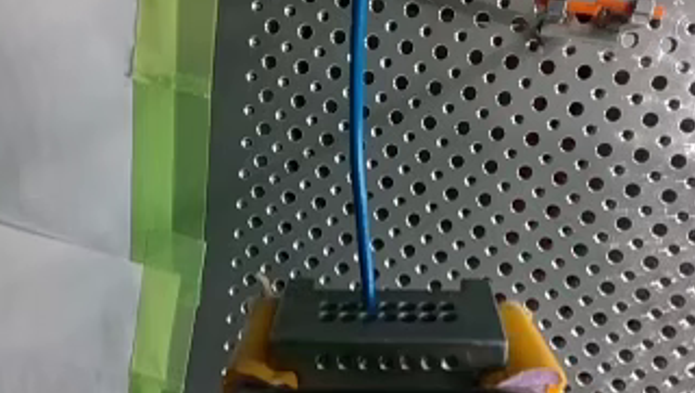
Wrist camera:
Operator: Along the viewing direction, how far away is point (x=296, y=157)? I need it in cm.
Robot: 40.6cm.
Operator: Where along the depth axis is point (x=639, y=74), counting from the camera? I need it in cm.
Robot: 35.5cm.
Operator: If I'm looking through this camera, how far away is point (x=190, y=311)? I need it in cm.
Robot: 44.4cm.
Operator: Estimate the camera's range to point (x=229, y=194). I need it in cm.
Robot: 42.0cm.
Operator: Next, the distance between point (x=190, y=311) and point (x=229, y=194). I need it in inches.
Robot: 3.5in.
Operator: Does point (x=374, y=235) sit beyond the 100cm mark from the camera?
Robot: Nope.
